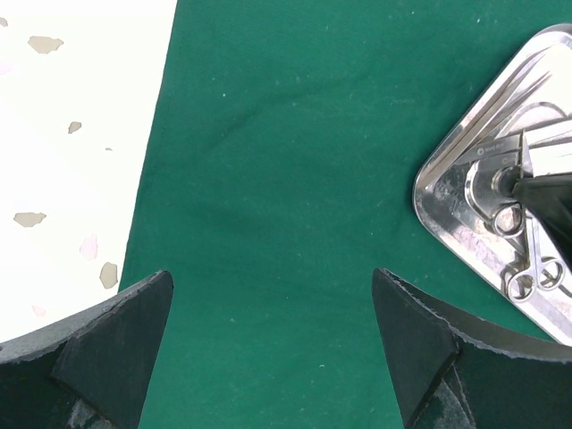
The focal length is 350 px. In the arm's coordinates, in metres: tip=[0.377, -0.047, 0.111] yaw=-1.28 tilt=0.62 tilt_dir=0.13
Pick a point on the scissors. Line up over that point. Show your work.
Scissors: at (527, 281)
Where the gripper would land: (263, 222)
Gap right in the image ≈ 0.211 m
Gap up in the image ≈ -0.054 m
Image right, in the arm's axes = (cos(yaw), sin(yaw)) = (cos(-1.28), sin(-1.28)) = (0.287, -0.958)
Image up, in the arm's axes = (-sin(yaw), cos(yaw)) = (0.958, 0.287)
Move = gap right * image right + gap up * image up = 0.211 * (0.287, -0.958) + (-0.054) * (0.958, 0.287) = (0.009, -0.218) m
Goal = tip + move = (0.377, -0.047) + (0.009, -0.218) = (0.386, -0.265) m
Distance to move = sqrt(0.009^2 + (-0.218)^2) = 0.218 m
Lined up to begin with (within 0.02 m)? 0.218 >= 0.02, so no
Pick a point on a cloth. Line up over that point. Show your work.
Cloth: at (302, 113)
Where the gripper would land: (263, 222)
Gap right in the image ≈ 0.026 m
Gap up in the image ≈ 0.072 m
Image right, in the arm's axes = (cos(yaw), sin(yaw)) = (cos(-1.28), sin(-1.28)) = (0.287, -0.958)
Image up, in the arm's axes = (-sin(yaw), cos(yaw)) = (0.958, 0.287)
Move = gap right * image right + gap up * image up = 0.026 * (0.287, -0.958) + 0.072 * (0.958, 0.287) = (0.076, -0.004) m
Goal = tip + move = (0.377, -0.047) + (0.076, -0.004) = (0.453, -0.051) m
Distance to move = sqrt(0.076^2 + (-0.004)^2) = 0.076 m
Lined up to begin with (within 0.02 m)? 0.076 >= 0.02, so no
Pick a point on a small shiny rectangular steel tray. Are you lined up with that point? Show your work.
Small shiny rectangular steel tray: at (456, 210)
Where the gripper would land: (263, 222)
Gap right in the image ≈ 0.141 m
Gap up in the image ≈ 0.006 m
Image right, in the arm's axes = (cos(yaw), sin(yaw)) = (cos(-1.28), sin(-1.28)) = (0.287, -0.958)
Image up, in the arm's axes = (-sin(yaw), cos(yaw)) = (0.958, 0.287)
Move = gap right * image right + gap up * image up = 0.141 * (0.287, -0.958) + 0.006 * (0.958, 0.287) = (0.046, -0.133) m
Goal = tip + move = (0.377, -0.047) + (0.046, -0.133) = (0.423, -0.180) m
Distance to move = sqrt(0.046^2 + (-0.133)^2) = 0.141 m
Lined up (within 0.02 m)? 0.141 >= 0.02, so no
